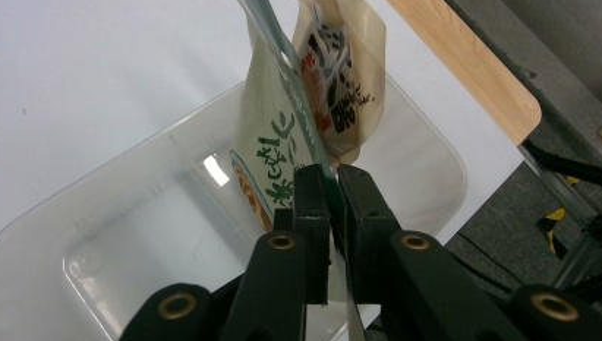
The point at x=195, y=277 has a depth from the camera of 217 millimetres.
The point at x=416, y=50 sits 317 millimetres from the camera.
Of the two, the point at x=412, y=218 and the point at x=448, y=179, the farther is the point at x=412, y=218.
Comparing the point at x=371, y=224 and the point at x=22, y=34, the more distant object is the point at x=22, y=34.
